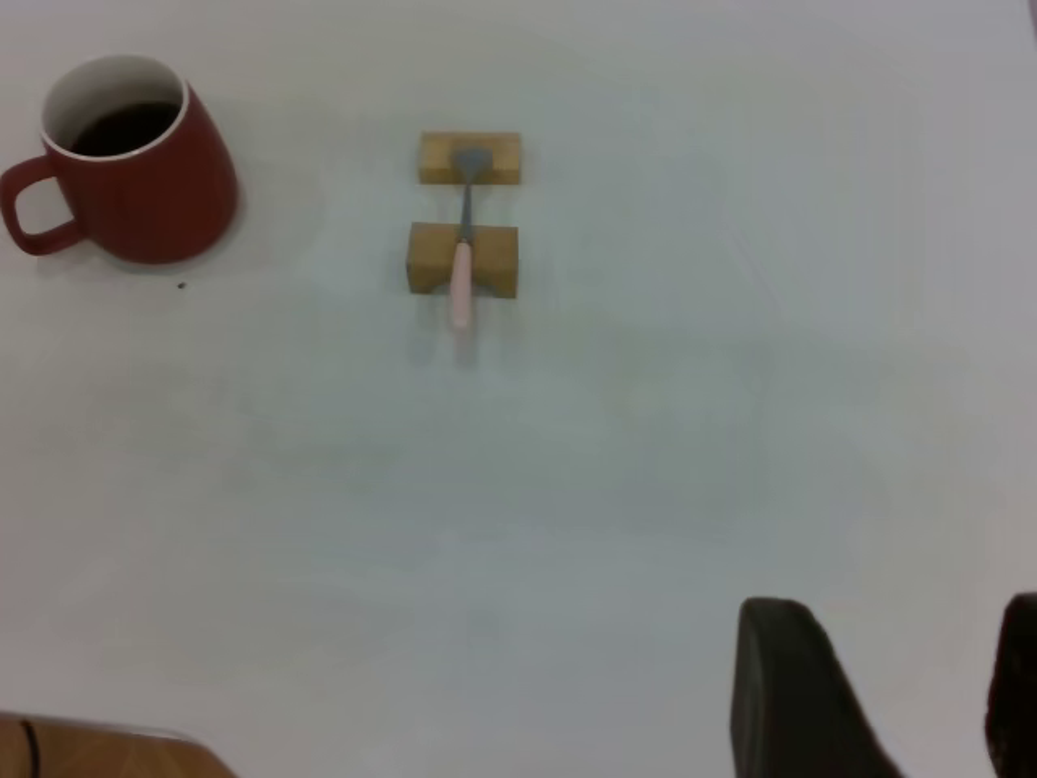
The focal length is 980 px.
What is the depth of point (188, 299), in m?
0.559
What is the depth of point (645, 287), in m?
0.567
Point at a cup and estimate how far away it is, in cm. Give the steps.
Location: (138, 170)
Endpoints: (114, 255), (130, 55)
Size in the image = √((130 - 114)² + (255 - 55)²) = 201 px
True size ≈ 10.9 cm
Depth = focal length × true size / size in the image = 980 × 10.9 / 201 = 53.1 cm
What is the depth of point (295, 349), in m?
0.545
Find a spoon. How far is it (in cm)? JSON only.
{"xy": [462, 243], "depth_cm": 54.0}
